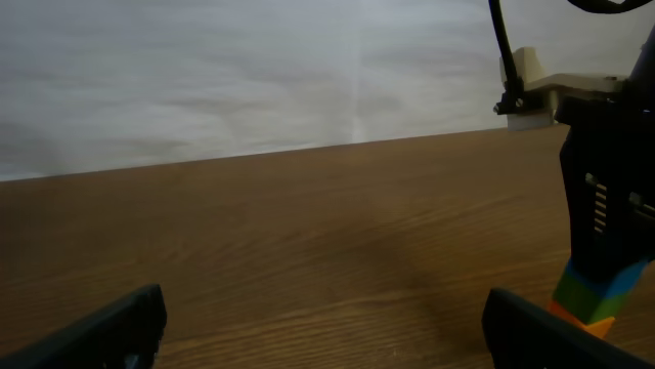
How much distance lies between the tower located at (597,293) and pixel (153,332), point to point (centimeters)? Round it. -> 25 centimeters
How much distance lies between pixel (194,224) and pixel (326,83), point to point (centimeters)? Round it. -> 35 centimeters
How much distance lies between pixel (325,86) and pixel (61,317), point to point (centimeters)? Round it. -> 51 centimeters
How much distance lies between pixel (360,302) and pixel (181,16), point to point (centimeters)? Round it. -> 49 centimeters
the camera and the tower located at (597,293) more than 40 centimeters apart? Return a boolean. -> false
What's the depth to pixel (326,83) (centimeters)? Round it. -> 62 centimeters
